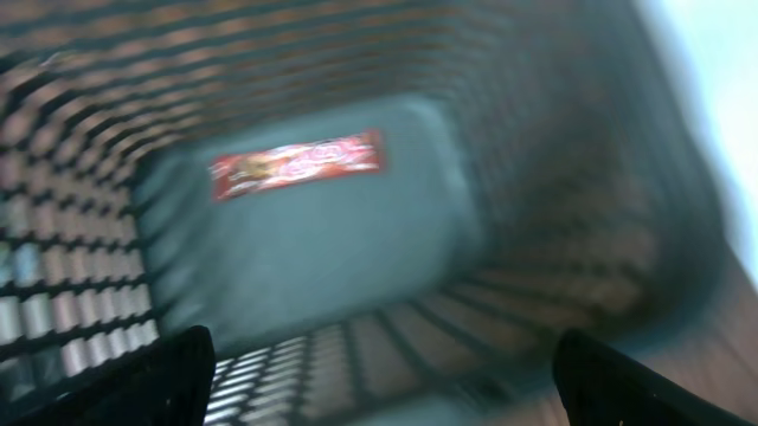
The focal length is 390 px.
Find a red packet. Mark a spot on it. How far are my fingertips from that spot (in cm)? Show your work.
Where the fingertips would meet: at (378, 349), depth ~ 9.5 cm
Red packet: at (254, 172), depth ~ 41.0 cm
Forward = object depth - fingertip depth = 41.0 - 9.5 = 31.5 cm
Right of the fingertips ~ -13.5 cm
Down from the fingertips ~ -7.8 cm
Distance = sqrt(forward**2 + right**2 + down**2) = sqrt(31.5**2 + (-13.5)**2 + (-7.8)**2) = 35.1 cm
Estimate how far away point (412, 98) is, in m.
0.45
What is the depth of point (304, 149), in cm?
42.1
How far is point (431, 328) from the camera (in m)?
0.28
